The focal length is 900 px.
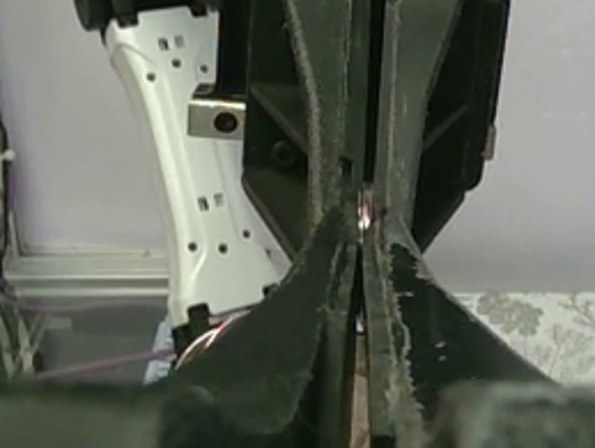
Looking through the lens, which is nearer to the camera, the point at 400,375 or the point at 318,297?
the point at 400,375

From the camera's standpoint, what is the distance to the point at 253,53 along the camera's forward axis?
213 mm

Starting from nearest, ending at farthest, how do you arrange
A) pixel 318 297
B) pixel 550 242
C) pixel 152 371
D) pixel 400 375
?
pixel 400 375 → pixel 318 297 → pixel 152 371 → pixel 550 242

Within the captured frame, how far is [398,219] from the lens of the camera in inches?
5.73

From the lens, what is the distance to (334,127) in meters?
0.166

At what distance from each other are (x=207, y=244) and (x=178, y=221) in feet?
0.073

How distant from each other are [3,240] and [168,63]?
0.401 meters

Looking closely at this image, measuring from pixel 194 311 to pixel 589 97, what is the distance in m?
0.463

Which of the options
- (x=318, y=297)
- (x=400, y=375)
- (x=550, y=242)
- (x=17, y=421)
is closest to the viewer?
(x=17, y=421)

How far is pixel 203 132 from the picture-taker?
0.770 feet

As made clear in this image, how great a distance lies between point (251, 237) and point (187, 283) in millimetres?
47

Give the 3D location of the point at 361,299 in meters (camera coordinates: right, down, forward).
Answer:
(0.008, 0.009, 0.110)

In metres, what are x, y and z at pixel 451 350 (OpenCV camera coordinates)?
(0.015, 0.012, 0.088)

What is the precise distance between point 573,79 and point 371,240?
734 millimetres

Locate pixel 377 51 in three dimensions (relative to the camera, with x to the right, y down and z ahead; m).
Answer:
(0.016, -0.035, 0.178)

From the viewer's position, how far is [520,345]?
769mm

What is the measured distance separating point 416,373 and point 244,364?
1.6 cm

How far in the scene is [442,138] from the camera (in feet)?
0.707

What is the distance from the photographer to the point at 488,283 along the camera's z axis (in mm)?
919

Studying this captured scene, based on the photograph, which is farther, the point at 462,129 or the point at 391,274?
the point at 462,129

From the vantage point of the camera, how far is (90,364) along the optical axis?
794 millimetres

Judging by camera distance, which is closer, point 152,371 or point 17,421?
point 17,421

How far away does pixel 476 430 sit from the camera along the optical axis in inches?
1.36
